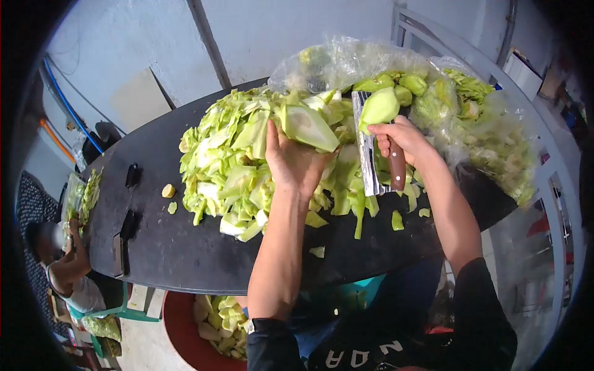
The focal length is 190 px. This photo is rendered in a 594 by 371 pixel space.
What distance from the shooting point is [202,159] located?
1.344 feet

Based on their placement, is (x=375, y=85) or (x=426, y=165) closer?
(x=426, y=165)

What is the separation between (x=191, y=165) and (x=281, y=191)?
0.297m

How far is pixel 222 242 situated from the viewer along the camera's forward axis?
1.232 feet

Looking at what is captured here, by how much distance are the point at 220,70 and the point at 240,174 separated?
3.829 ft

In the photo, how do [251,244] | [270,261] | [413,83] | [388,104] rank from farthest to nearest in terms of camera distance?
[413,83], [251,244], [388,104], [270,261]

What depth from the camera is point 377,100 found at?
31.7 centimetres

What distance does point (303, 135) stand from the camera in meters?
0.310

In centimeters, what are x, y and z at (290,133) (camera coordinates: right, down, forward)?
(-2.4, -8.4, 30.7)

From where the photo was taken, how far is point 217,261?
35.3cm

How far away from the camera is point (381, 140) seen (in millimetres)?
324

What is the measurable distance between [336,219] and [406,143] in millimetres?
199

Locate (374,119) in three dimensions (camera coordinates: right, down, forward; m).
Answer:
(0.129, -0.122, 0.325)

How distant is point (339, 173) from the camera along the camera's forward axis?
390 mm

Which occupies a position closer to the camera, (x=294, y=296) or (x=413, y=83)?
(x=294, y=296)

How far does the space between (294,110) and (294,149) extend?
0.240 feet

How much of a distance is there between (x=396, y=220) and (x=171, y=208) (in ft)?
1.844

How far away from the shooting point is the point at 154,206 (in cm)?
44.5

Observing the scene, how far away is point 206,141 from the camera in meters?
0.401

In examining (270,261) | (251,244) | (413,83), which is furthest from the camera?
(413,83)

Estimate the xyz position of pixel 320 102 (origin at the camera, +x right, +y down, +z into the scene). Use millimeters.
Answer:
(36, -193, 419)

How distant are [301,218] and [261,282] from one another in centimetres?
12.3

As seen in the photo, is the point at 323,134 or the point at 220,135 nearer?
the point at 323,134
